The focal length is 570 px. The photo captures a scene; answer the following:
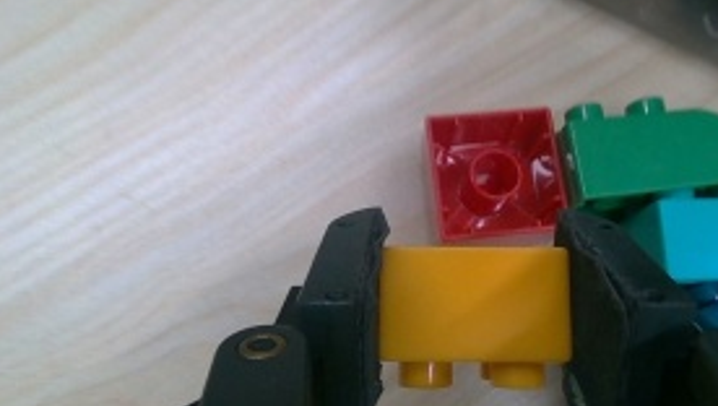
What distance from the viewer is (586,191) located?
0.12m

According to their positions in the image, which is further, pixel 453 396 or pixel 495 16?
pixel 495 16

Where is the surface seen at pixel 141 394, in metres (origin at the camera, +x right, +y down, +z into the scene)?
(-0.055, 0.049, 0.148)

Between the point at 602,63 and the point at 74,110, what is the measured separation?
0.507ft

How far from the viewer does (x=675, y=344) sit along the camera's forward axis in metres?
0.07

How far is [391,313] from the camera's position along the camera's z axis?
94mm

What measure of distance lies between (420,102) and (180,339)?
3.64 inches

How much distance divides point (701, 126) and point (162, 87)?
0.475 ft

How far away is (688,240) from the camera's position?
12.0cm

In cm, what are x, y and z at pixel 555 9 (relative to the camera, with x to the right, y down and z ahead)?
(6.1, -6.0, 17.2)

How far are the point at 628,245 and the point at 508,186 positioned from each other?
0.174 ft

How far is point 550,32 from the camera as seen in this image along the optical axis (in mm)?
170

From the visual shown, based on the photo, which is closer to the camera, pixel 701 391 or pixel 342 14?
pixel 701 391

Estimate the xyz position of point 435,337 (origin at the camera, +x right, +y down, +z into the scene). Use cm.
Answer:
(1.3, 2.2, 9.2)

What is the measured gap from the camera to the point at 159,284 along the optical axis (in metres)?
0.15

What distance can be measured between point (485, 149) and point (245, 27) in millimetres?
82

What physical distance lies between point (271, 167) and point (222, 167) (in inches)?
0.54

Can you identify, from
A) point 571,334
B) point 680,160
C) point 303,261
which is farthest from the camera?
point 303,261

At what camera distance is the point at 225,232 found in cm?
15.8

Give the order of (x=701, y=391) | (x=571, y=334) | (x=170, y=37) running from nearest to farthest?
(x=701, y=391), (x=571, y=334), (x=170, y=37)

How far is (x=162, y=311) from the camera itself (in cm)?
15.4

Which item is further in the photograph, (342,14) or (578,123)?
(342,14)

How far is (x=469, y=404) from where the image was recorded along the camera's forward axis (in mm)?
142
